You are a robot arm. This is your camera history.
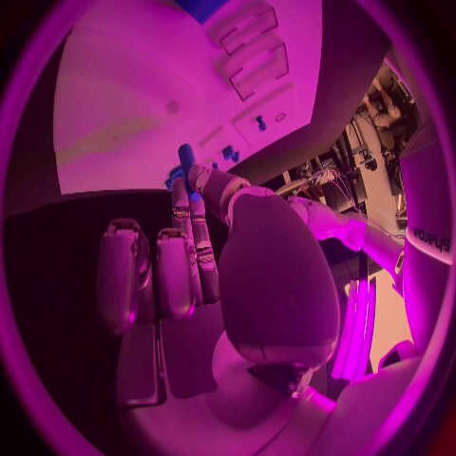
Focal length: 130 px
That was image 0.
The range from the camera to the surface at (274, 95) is 0.150 m.
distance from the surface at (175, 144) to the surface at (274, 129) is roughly 0.209 m
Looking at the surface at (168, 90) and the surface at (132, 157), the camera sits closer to the surface at (168, 90).
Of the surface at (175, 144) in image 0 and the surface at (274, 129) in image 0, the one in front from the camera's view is the surface at (175, 144) in image 0.
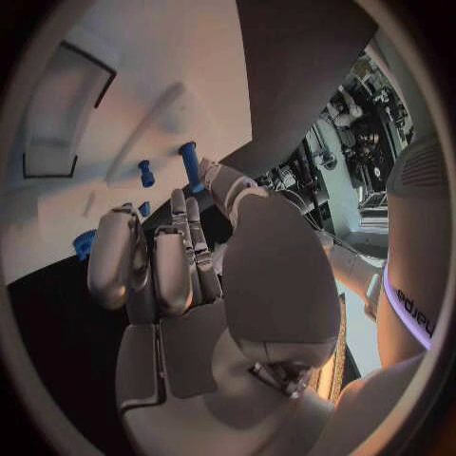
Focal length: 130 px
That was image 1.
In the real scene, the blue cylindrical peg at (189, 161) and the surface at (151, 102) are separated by 0.064 m, point to point.
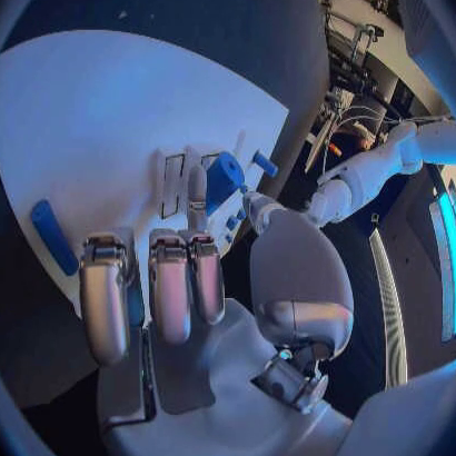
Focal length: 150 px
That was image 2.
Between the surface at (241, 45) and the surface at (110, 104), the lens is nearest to the surface at (110, 104).
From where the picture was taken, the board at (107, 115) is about 0.063 m away.
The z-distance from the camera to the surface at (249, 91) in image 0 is 0.122 m.
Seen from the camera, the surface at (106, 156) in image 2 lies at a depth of 0.077 m.
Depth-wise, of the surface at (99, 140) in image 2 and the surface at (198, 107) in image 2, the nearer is the surface at (99, 140) in image 2.
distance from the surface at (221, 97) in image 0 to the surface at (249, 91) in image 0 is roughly 0.038 m
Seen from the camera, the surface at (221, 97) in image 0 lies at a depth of 0.136 m.
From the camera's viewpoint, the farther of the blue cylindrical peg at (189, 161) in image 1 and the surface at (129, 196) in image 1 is the surface at (129, 196) in image 1.
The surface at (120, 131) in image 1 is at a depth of 0.068 m.
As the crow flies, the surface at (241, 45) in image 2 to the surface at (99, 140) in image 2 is 0.143 m.
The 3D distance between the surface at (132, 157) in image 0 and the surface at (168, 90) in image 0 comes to 0.106 m.
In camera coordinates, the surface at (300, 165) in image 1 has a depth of 0.509 m.
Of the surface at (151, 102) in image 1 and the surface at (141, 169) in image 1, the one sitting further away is the surface at (141, 169) in image 1.
